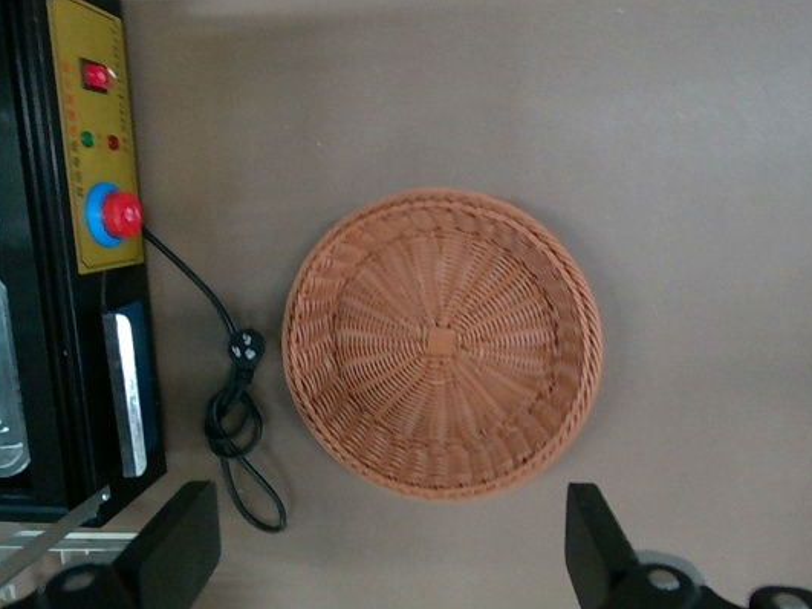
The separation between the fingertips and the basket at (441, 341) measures 41.5 centimeters.
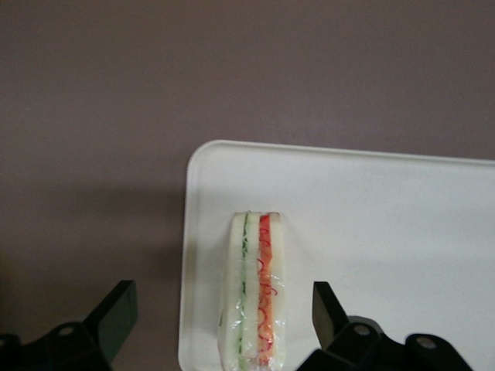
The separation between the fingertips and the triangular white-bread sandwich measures 7.6 centimeters.
